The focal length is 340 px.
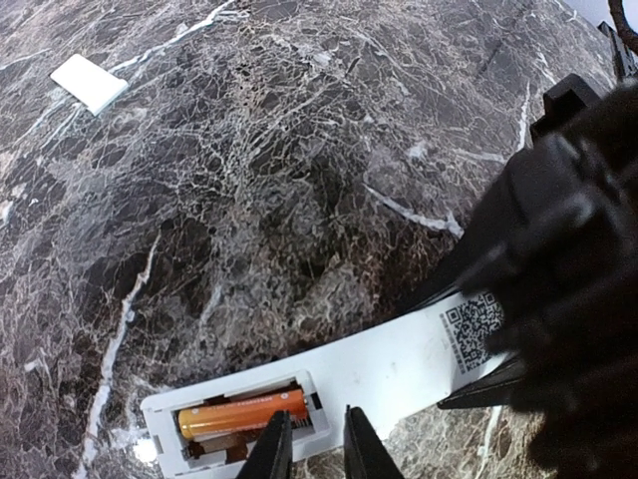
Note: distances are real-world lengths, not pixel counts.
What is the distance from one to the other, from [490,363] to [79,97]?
0.246m

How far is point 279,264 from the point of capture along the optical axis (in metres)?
0.141

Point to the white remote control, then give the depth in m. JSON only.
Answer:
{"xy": [399, 364], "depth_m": 0.113}

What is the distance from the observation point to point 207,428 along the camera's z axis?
10.0 centimetres

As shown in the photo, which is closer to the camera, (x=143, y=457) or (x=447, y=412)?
(x=143, y=457)

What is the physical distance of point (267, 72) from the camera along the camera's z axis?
0.176 meters

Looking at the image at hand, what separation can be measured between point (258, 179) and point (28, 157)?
136mm

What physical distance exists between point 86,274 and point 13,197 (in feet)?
0.234

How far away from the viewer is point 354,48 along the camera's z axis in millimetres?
192

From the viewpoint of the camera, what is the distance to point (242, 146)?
0.158 metres

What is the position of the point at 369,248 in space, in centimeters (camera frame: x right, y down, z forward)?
(2.6, 0.3, 14.8)

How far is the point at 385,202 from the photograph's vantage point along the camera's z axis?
0.516 ft

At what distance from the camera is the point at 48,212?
0.134 meters

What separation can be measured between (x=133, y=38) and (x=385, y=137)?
0.574 feet

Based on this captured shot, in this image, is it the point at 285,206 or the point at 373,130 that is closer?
the point at 285,206

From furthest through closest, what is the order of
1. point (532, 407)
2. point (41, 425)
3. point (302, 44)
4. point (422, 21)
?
point (422, 21) → point (302, 44) → point (41, 425) → point (532, 407)

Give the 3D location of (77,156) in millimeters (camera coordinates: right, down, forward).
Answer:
(-121, -44, 146)

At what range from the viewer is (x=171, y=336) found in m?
0.126
